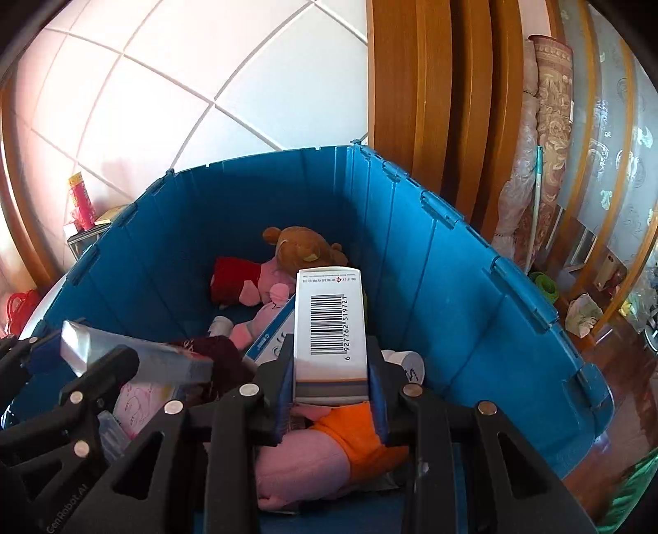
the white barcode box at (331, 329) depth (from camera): 4.0 inches
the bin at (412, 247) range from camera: 10.6 inches
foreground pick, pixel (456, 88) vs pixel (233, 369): Pixel (233, 369)
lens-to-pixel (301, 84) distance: 21.6 inches
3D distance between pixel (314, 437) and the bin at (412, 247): 8.5 inches
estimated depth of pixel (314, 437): 7.0 inches
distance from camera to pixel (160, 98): 18.9 inches
